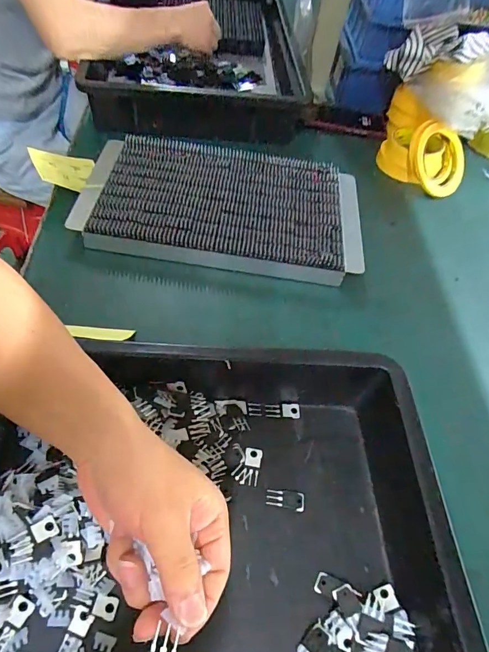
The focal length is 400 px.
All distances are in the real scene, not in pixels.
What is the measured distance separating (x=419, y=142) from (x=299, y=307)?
0.363 meters

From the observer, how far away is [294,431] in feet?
1.269

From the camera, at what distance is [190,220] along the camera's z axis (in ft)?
1.742

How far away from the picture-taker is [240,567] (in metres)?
0.307

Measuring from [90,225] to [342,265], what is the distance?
31.6 cm

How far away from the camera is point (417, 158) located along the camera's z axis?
26.89 inches

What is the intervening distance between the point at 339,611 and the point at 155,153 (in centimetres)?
60.7

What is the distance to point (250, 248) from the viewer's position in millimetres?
524

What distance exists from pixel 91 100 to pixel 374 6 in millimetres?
538

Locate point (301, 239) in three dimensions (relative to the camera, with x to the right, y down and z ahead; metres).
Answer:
(0.071, -0.107, 0.541)

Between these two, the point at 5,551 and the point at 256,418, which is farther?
the point at 256,418

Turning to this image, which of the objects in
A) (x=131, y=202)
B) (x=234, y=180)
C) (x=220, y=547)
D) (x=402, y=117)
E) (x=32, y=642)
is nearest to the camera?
(x=220, y=547)

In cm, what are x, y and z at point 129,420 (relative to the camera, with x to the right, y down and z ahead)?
(-7.4, 6.1, 24.3)

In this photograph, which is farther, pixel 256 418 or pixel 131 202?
pixel 131 202

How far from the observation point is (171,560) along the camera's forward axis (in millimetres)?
198

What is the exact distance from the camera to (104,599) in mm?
271

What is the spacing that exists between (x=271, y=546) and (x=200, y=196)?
0.445 metres

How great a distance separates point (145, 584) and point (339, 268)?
41.8cm

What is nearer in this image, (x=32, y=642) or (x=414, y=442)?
(x=32, y=642)

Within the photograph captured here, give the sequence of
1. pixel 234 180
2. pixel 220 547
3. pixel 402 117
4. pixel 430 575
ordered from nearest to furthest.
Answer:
pixel 220 547 → pixel 430 575 → pixel 234 180 → pixel 402 117

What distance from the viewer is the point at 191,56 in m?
0.798

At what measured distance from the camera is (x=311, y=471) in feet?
1.201

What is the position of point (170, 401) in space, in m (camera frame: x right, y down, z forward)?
(-0.067, 0.070, 0.348)
